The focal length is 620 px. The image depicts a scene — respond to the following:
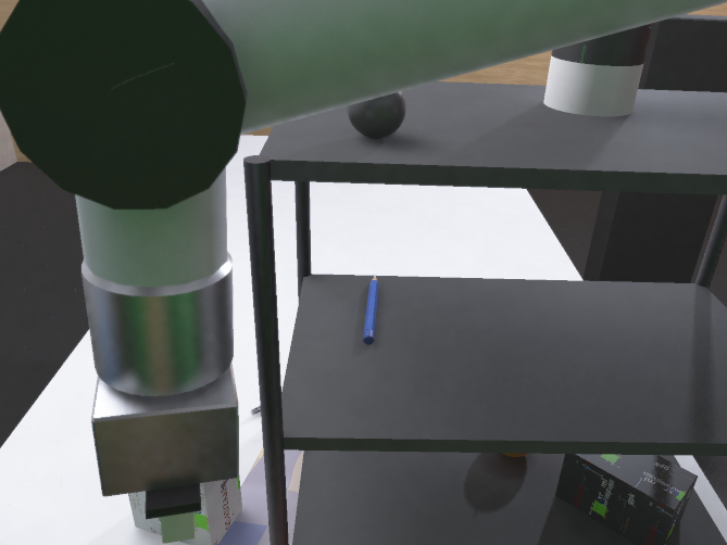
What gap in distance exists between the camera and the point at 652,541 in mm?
639

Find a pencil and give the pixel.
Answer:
(371, 312)

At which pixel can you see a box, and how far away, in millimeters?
(628,494), 642 millimeters

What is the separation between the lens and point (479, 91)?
585 millimetres

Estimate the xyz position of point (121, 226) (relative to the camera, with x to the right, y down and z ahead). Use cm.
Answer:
(-8.5, -1.6, 22.0)

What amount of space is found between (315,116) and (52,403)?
63.0cm

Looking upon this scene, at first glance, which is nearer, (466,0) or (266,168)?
(466,0)

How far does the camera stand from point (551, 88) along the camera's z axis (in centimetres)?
53.0

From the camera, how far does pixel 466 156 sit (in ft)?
1.303

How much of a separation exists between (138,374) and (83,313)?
2.603 metres

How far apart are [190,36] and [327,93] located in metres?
0.049

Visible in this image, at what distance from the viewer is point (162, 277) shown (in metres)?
0.231

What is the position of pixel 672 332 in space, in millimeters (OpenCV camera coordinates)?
(319, 62, 629)

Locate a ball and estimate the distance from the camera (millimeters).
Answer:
[378, 115], 404 millimeters

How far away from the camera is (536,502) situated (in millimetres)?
708

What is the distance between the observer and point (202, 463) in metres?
0.264

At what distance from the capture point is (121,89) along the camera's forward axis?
18.8 centimetres

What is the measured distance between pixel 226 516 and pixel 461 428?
1.056 feet
